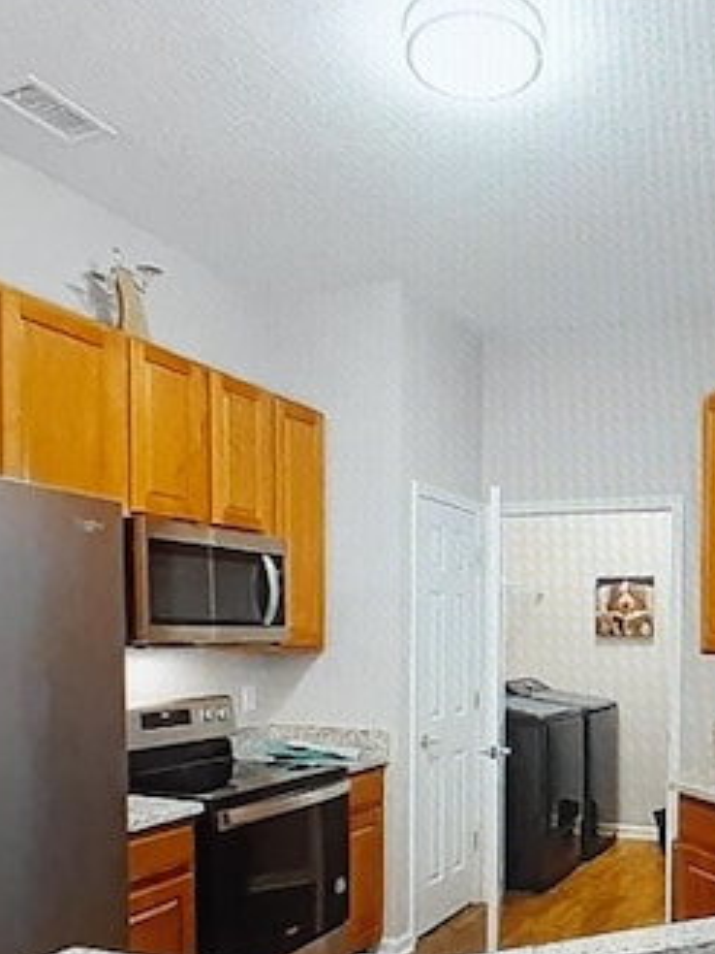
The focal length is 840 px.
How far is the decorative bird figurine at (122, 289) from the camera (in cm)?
278.3
